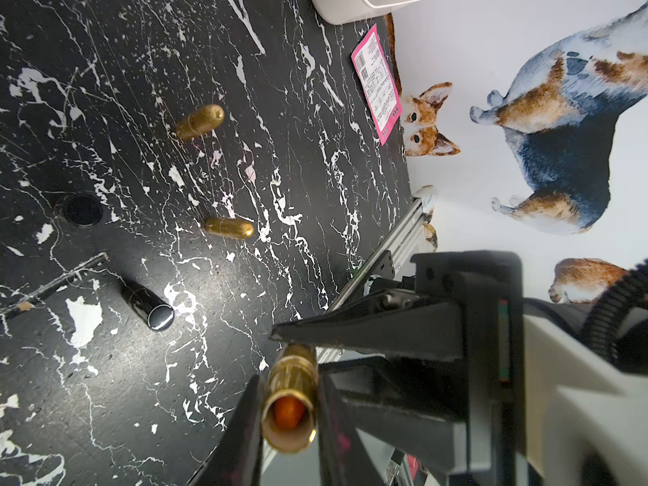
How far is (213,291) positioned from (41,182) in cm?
17.5

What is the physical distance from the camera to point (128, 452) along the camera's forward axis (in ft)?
0.810

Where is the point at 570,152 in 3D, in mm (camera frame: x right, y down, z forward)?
(432, -152, 529)

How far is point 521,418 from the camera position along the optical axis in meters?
0.113

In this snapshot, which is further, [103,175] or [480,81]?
[480,81]

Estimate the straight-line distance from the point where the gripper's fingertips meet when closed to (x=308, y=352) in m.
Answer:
0.019

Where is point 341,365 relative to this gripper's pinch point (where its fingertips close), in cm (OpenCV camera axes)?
(1.8, 0.4, 3.2)

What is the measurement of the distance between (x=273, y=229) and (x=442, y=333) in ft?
0.920

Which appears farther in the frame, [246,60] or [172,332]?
[246,60]

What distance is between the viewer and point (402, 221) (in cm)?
65.8

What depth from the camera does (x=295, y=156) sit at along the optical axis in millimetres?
381

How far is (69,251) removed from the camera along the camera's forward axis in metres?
0.198

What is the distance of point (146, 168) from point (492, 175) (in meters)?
0.648

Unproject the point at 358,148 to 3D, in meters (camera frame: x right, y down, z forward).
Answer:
(0.058, -0.161, 0.498)

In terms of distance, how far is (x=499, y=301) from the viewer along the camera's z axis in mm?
115

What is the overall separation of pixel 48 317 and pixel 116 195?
0.342ft

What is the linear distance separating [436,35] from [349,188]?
337 mm

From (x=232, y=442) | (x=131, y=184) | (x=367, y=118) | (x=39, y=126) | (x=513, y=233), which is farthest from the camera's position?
(x=513, y=233)

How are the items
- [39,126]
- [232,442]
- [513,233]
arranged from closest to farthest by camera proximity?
[232,442]
[39,126]
[513,233]

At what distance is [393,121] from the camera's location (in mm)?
580

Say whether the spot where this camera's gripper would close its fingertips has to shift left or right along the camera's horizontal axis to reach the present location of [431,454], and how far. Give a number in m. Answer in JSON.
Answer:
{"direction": "right", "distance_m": 0.049}

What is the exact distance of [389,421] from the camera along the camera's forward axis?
110mm

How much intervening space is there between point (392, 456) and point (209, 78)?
0.548 m

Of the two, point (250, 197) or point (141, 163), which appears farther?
point (250, 197)

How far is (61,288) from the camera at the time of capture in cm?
19.7

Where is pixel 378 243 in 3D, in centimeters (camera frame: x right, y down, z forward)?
(11.0, 0.0, 58.9)

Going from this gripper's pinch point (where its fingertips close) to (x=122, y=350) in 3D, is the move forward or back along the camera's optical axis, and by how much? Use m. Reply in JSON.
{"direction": "forward", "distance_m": 0.139}
